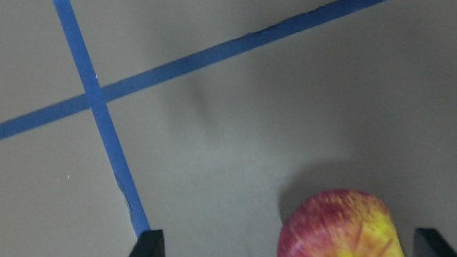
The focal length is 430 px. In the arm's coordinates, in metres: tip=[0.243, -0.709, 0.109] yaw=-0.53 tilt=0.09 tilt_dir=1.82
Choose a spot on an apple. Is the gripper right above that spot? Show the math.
Apple: at (340, 252)
Going straight down, the gripper lands at: (289, 172)
Offset right in the picture ~ 0.023 m
Offset up in the picture ~ -0.021 m
Picture right, in the arm's axes = (cos(yaw), sin(yaw)) = (cos(-0.53), sin(-0.53)) = (0.863, -0.506)
Picture up, in the arm's axes = (-sin(yaw), cos(yaw)) = (0.506, 0.863)
Move = offset right * picture right + offset up * picture up = 0.023 * (0.863, -0.506) + (-0.021) * (0.506, 0.863) = (0.009, -0.030) m
Goal = tip + move = (0.243, -0.709) + (0.009, -0.030) = (0.252, -0.739) m
Distance to move = sqrt(0.009**2 + (-0.030)**2) = 0.031 m
Lined up (within 0.02 m)? 0.031 >= 0.02, so no
